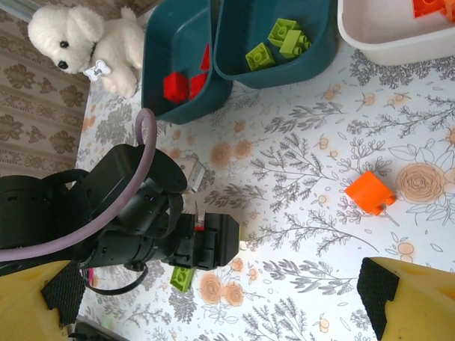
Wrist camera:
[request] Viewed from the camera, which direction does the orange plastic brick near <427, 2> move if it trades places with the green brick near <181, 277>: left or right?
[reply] left
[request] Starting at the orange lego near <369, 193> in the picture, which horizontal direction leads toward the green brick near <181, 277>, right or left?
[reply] left
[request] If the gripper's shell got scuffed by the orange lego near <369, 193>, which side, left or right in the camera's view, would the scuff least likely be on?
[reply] left
